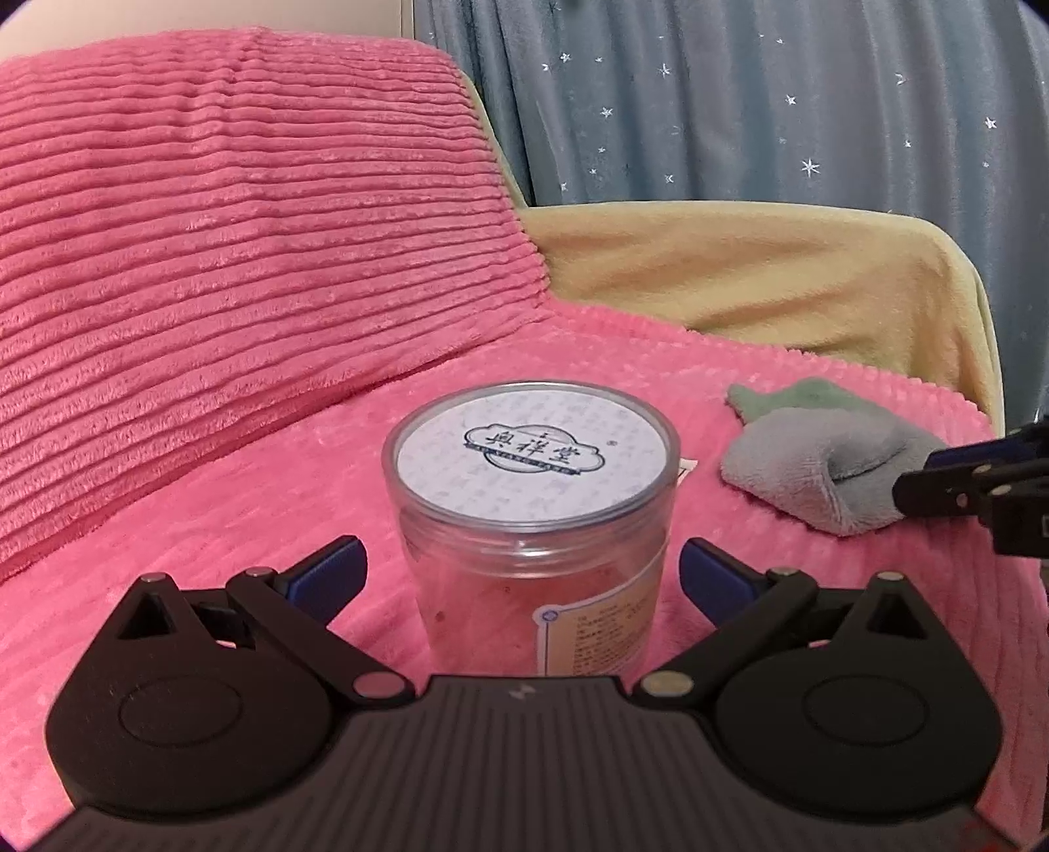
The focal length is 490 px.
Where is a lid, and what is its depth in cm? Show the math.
Pixel: (522, 453)
Opposite edges: (387, 449), (677, 461)
Size in pixels = √((677 − 387)² + (461 − 449)²) = 290 px
Physical size ≈ 7.4 cm
Depth = focal length × physical size / size in pixels = 490 × 7.4 / 290 = 12.5 cm
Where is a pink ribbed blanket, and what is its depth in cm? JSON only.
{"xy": [249, 232], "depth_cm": 32.0}
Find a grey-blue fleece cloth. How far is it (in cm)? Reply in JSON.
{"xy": [817, 451], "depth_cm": 19.5}
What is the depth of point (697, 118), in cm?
59.8
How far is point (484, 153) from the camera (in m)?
0.552
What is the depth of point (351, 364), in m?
0.393
